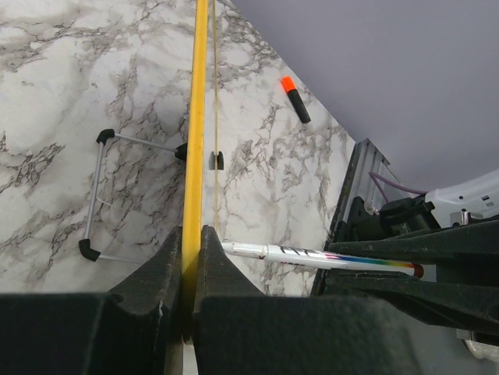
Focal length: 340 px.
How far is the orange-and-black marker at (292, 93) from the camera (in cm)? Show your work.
True span ≈ 10.9 cm
Edge pixels: (284, 77), (307, 122)
Span in pixels = sqrt((307 - 284)^2 + (122 - 77)^2) = 51 px
Depth = focal length * true span / span in pixels = 340 * 10.9 / 51 = 72.7 cm
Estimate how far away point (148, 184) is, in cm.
41.1
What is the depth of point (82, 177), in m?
0.366
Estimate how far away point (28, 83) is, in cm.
37.4
